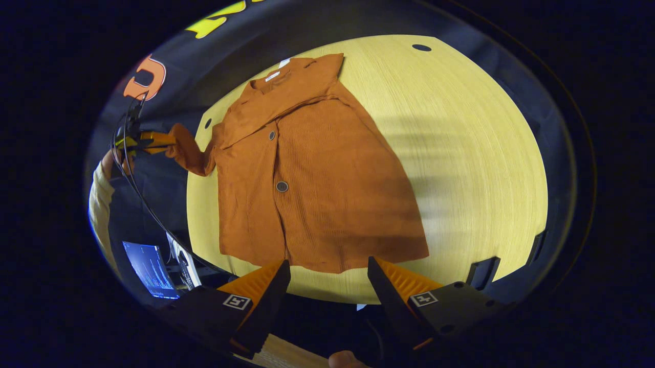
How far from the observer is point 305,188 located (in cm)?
28.0

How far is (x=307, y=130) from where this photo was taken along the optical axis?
0.989 ft

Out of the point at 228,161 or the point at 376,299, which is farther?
the point at 228,161

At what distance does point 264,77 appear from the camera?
16.11 inches

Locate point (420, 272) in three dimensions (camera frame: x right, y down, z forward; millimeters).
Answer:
(144, 150, 196)

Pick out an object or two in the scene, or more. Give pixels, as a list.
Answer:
- table (471, 153)

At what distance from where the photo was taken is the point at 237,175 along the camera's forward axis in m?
0.37

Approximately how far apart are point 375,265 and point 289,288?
26.0 cm

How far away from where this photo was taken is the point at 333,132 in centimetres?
27.9

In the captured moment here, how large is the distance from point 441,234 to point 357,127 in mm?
240

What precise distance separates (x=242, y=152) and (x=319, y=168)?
0.797 ft

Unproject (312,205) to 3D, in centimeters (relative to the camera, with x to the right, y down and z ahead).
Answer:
(-2.6, 3.3, 27.2)

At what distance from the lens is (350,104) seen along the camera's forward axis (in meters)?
0.27

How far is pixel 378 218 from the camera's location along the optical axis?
0.758 ft

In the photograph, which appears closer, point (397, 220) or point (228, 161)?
point (397, 220)

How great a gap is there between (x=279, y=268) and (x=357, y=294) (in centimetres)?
19.7

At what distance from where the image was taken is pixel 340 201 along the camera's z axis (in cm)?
25.7

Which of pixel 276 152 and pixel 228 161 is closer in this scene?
pixel 276 152
